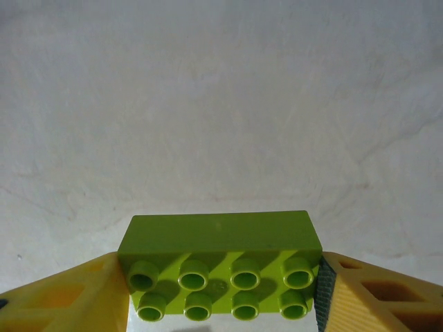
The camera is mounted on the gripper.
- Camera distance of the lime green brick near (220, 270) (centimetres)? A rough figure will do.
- ~9 centimetres
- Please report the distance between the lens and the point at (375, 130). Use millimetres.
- ~163 millimetres
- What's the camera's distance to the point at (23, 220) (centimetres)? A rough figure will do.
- ~21 centimetres
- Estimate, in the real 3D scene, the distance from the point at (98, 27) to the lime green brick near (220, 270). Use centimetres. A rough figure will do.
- ~17 centimetres
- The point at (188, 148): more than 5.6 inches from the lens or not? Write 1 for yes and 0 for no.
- 1
